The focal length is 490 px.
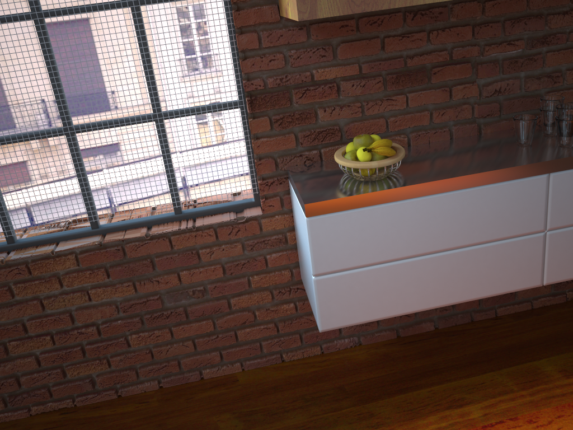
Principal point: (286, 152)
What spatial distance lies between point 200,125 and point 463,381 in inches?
161

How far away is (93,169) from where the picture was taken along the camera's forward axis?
5195mm

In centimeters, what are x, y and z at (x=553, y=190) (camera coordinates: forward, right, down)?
(162, 88, 12)

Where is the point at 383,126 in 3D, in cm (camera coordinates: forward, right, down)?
(182, 36, -10)

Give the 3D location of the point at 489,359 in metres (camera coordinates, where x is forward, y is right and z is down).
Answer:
(1.96, 0.81, 0.82)

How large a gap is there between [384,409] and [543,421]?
530mm

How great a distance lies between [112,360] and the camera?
6.39 ft

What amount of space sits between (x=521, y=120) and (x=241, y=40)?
988mm

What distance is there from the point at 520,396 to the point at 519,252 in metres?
0.55

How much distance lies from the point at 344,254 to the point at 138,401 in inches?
43.5

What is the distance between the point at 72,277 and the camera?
1.82 m

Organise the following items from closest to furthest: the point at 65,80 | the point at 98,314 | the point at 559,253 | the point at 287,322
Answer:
the point at 559,253
the point at 98,314
the point at 287,322
the point at 65,80

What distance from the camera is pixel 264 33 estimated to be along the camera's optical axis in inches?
65.0

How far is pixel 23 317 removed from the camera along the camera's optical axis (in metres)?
1.85

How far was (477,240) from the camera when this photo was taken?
163 cm

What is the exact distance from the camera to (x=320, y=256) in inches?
61.4

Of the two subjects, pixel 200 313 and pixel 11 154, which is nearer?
pixel 200 313

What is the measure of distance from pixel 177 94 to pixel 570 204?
168 inches

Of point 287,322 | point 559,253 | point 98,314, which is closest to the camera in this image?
point 559,253

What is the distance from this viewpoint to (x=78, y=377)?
1.96m

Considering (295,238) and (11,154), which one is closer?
(295,238)

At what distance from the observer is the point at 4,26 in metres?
4.58
